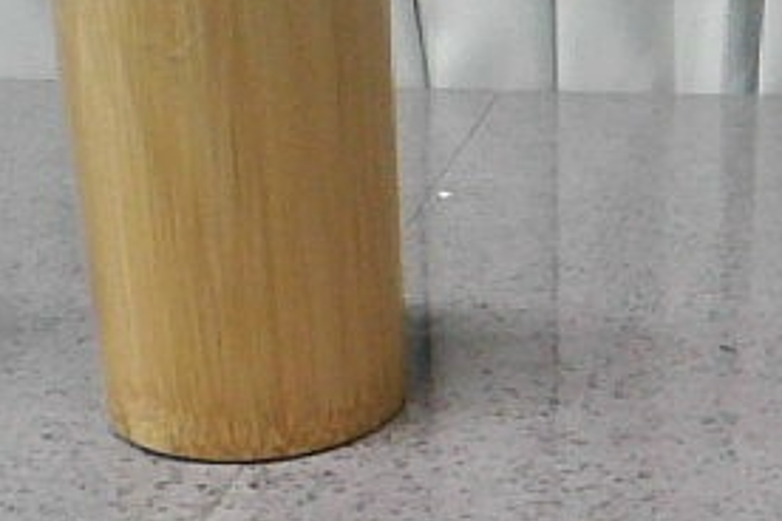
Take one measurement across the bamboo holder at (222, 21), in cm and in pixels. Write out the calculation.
Actual size ~ 7.5 cm
Edge pixels: (81, 184), (395, 169)
Size in pixels = sqrt((395 - 81)**2 + (184 - 169)**2) = 314 px
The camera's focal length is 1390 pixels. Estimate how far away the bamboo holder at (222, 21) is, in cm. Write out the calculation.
Depth = focal length * actual size / size in pixels = 1390 * 7.5 / 314 = 33.2 cm
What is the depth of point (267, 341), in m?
0.343
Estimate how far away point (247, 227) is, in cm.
33.1
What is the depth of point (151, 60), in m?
0.313
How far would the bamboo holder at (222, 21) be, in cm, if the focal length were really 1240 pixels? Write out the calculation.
Depth = focal length * actual size / size in pixels = 1240 * 7.5 / 314 = 29.6 cm
